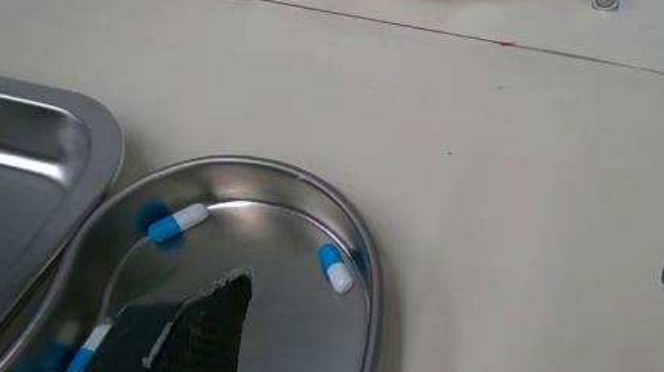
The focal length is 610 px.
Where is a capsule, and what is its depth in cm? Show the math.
Position in the image: (192, 215)
Edge pixels: (150, 236), (207, 209)
Apparent size = sqrt((207 - 150)^2 + (236 - 209)^2) = 63 px
True size: about 2.3 cm
Distance = focal length * true size / apparent size = 610 * 2.3 / 63 = 22.3 cm
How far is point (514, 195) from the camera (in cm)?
24.5
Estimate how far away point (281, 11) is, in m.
0.33
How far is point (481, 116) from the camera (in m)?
0.28
